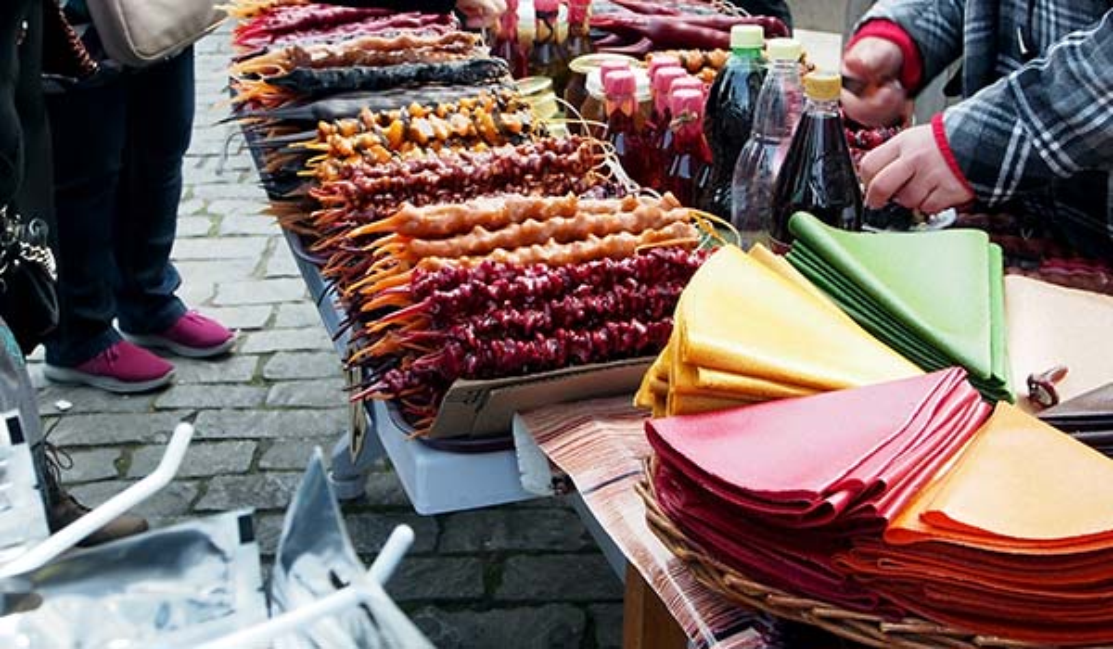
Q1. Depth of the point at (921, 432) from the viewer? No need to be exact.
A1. 1.4 meters.

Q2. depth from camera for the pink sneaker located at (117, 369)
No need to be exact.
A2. 3.2 meters.

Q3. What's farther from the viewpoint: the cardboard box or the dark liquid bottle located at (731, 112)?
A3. The dark liquid bottle.

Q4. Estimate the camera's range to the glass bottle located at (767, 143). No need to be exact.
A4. 2.0 meters.

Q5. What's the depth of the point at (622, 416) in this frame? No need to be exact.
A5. 1.8 meters.

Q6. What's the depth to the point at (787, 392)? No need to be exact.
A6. 1.5 meters.

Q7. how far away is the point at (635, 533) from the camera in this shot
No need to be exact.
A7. 1.6 meters.

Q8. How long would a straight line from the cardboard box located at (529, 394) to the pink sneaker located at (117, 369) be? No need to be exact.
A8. 1.6 meters.

